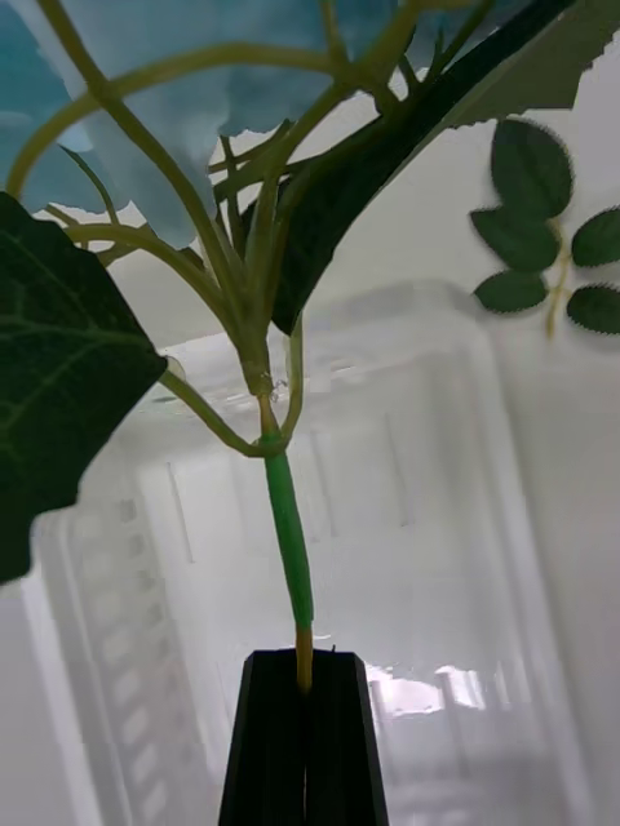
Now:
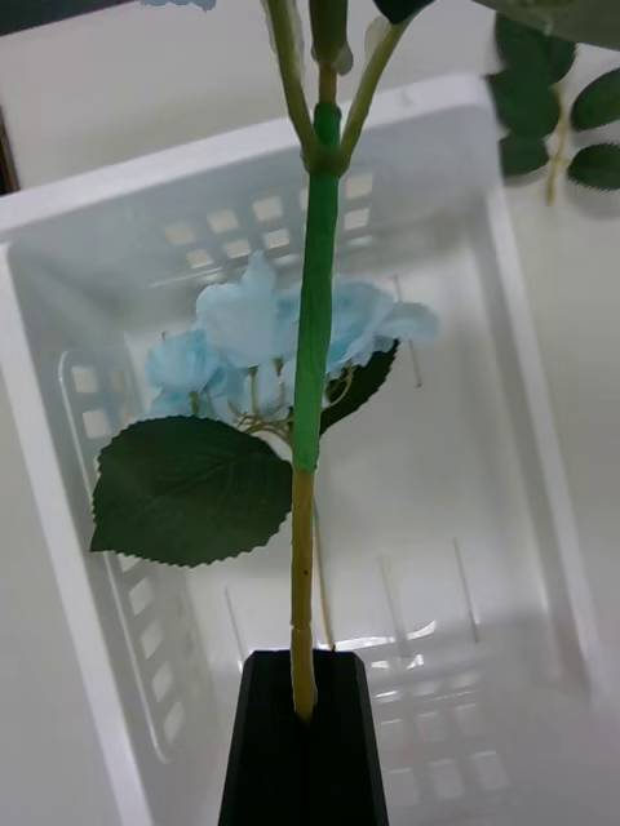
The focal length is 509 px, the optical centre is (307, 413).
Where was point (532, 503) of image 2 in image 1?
[522, 648]
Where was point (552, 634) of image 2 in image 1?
[543, 782]
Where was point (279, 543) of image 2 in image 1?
hidden
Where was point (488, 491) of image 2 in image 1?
[477, 630]
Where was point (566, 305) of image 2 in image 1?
[565, 443]
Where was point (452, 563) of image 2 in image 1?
[439, 698]
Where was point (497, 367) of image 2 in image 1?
[488, 507]
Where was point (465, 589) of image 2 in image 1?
[452, 725]
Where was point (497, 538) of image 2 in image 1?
[486, 678]
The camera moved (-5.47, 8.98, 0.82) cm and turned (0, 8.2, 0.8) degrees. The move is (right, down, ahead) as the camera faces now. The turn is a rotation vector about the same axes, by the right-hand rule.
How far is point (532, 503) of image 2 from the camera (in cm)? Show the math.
In image 1: (522, 648)
Lens distortion: small
With the camera's turn undone = (522, 648) rotated by (0, -8.2, -0.8) degrees = (444, 634)
Parallax in y = 634 - 503 = 131 px
Pixels from centre = 634 - 413 = 221 px
Depth = (focal length · move down - pixels from centre · move ahead) / parallax = (509 · 8.98 - 221 · 0.82) / 131 = (4570.82 - 181.22) / 131 = 4389.6 / 131 = 33.5 cm
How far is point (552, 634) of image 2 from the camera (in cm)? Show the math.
In image 1: (543, 782)
Lens distortion: too large to triangulate
Depth ≈ 33.5 cm
